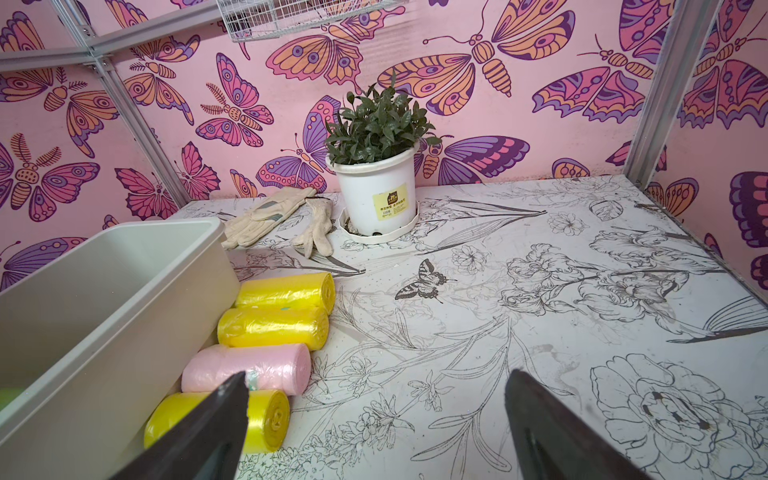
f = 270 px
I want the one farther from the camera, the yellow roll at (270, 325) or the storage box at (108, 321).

yellow roll

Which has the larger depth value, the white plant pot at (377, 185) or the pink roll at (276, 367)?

white plant pot

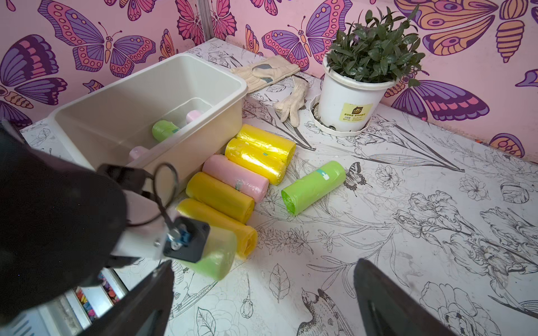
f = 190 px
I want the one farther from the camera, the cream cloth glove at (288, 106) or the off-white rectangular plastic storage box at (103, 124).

cream cloth glove

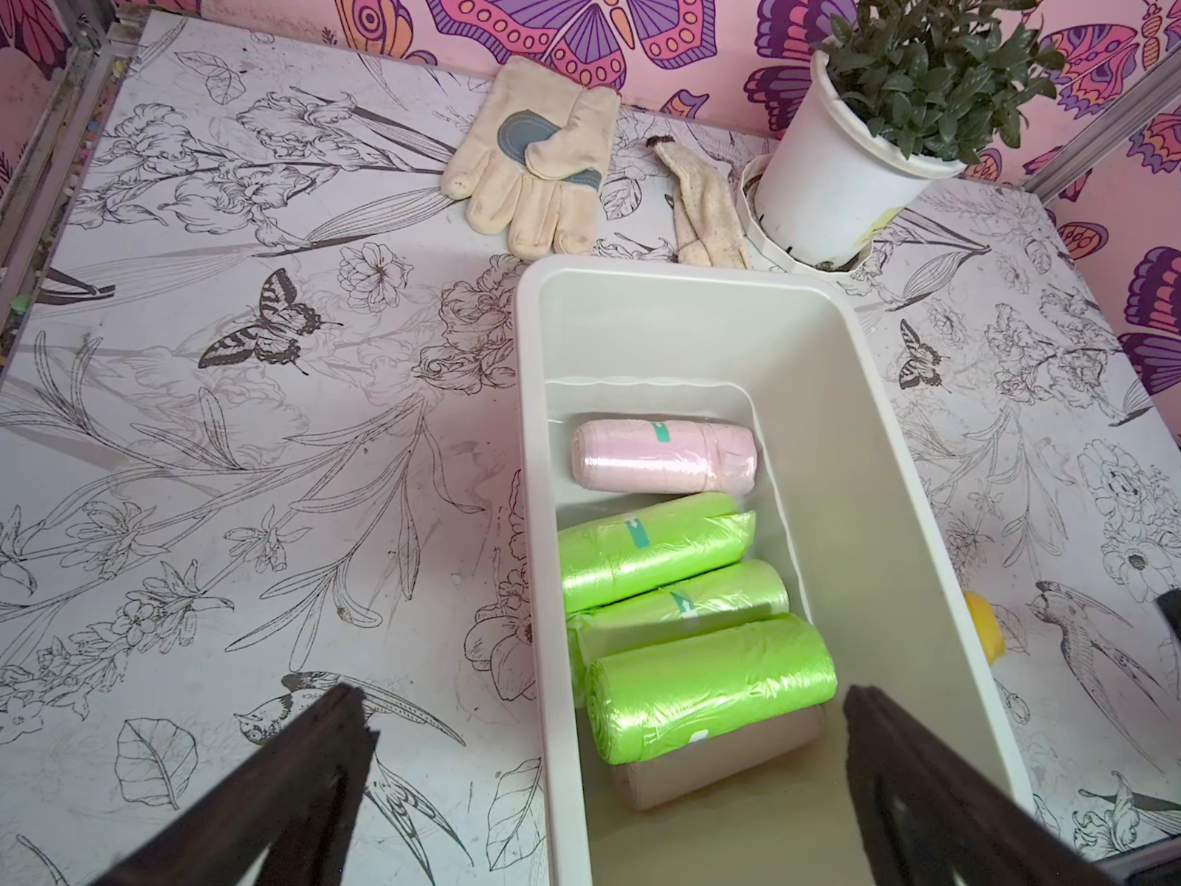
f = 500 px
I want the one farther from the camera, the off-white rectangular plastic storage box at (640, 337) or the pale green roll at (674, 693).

off-white rectangular plastic storage box

